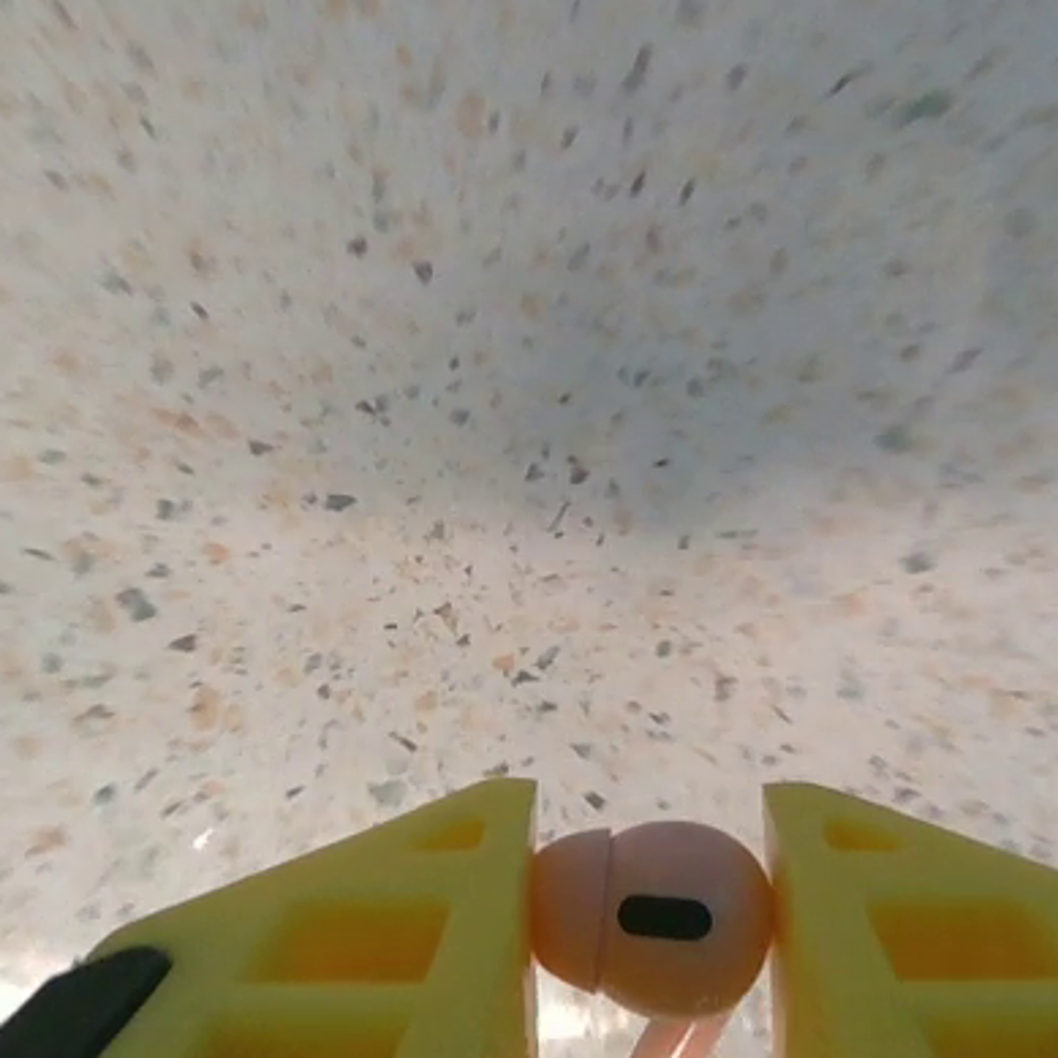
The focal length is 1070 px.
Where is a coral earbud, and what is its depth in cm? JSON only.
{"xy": [654, 912], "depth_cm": 8.2}
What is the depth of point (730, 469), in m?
0.142
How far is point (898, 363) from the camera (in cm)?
14.4
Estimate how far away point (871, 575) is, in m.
0.146
